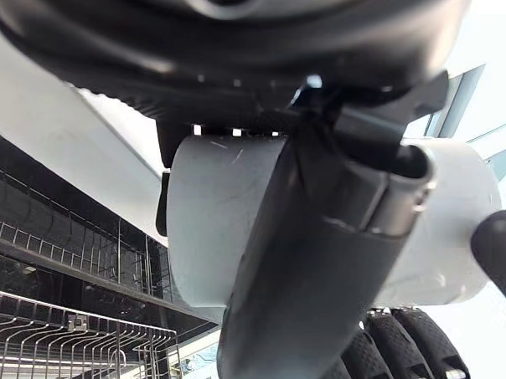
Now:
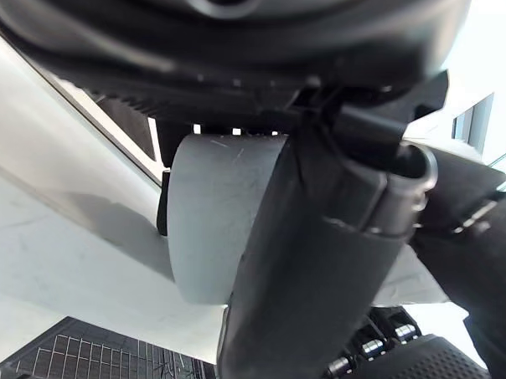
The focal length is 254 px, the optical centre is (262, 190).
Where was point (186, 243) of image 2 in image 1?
moved
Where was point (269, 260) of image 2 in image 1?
on the gripper
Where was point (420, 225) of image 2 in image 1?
on the gripper
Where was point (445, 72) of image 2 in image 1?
on the gripper
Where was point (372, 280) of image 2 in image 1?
on the gripper
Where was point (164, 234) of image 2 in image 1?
on the gripper
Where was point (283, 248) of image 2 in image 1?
on the gripper
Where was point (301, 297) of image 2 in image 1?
on the gripper
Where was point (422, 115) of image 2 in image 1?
on the gripper
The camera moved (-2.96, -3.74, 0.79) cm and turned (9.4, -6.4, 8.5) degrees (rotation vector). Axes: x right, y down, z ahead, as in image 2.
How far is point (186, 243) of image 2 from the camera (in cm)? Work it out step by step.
Match in image 1: it moved, so can't triangulate
Estimated depth ≈ 8.6 cm
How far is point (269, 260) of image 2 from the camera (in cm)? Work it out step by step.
Match in image 1: it moves with the camera, so can't triangulate
Estimated depth ≈ 6.5 cm
